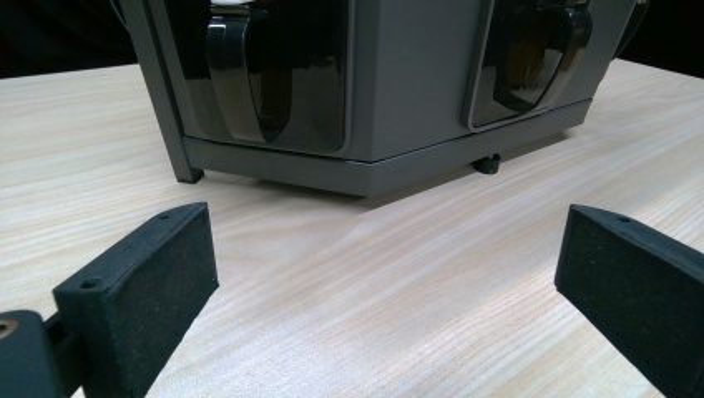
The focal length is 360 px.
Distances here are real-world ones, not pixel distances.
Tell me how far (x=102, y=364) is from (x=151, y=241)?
0.021m

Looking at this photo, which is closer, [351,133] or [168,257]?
[168,257]

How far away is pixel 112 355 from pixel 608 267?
0.104 meters

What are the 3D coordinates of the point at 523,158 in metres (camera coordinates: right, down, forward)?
(0.153, -0.037, 0.320)

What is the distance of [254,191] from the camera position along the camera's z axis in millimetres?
267

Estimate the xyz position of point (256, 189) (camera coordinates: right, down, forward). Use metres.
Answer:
(-0.071, -0.007, 0.268)

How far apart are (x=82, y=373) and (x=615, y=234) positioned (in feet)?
0.359

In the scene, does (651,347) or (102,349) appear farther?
(651,347)

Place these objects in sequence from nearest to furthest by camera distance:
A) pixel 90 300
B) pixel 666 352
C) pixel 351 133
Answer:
pixel 90 300, pixel 666 352, pixel 351 133

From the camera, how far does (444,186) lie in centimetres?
27.9

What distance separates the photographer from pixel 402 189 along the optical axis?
0.272m

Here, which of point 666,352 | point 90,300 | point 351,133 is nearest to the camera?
point 90,300

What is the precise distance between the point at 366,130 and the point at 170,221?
0.493 feet

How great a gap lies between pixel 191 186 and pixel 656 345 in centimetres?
26.7

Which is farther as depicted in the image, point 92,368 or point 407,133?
point 407,133

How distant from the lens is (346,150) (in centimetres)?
22.1

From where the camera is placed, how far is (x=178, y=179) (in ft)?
0.883

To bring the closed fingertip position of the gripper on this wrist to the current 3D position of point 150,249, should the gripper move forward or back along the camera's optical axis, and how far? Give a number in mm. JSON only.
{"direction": "back", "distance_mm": 49}

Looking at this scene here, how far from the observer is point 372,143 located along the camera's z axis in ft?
0.702

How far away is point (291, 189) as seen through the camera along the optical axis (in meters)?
0.271

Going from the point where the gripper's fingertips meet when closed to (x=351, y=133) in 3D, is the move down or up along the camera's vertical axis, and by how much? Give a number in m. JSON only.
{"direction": "up", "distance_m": 0.047}

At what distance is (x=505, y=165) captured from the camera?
0.310 m

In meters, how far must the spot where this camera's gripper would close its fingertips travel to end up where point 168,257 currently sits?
0.064

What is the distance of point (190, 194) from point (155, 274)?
0.210m

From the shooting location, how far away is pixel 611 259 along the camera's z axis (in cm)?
8.5

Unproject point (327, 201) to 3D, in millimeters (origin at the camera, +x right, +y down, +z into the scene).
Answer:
(-17, 1, 261)

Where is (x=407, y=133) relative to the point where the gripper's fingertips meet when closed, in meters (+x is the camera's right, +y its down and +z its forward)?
(0.025, -0.049, 0.113)
